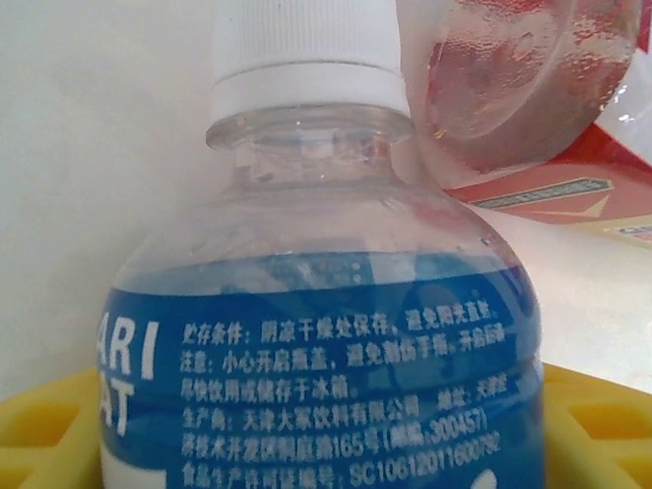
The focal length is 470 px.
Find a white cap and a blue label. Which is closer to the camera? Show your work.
White cap: at (307, 27), depth: about 7.4 cm
Blue label: at (400, 384), depth: about 5.2 cm
Depths: 5.2 < 7.4
Closer: blue label
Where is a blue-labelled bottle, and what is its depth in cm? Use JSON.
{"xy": [328, 328], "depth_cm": 5.3}
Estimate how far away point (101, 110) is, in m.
0.103
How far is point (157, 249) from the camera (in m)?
0.068
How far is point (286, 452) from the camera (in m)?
0.049
